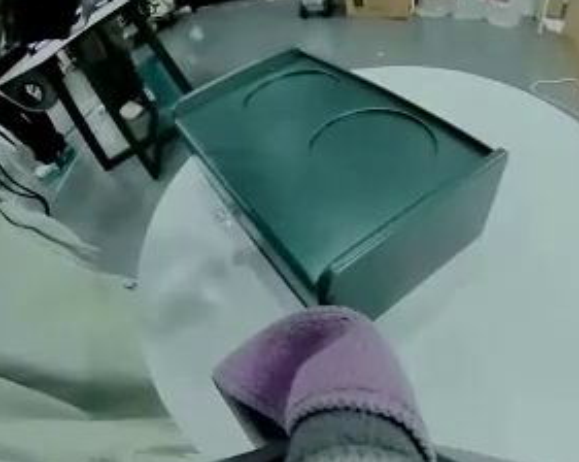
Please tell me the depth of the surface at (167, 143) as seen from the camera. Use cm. 168.6 centimetres
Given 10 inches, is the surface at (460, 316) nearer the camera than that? Yep
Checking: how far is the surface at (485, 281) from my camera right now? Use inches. 7.5 inches
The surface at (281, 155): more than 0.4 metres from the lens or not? Nope
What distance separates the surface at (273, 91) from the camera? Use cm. 26.4 centimetres
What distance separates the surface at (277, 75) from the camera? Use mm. 281 millimetres
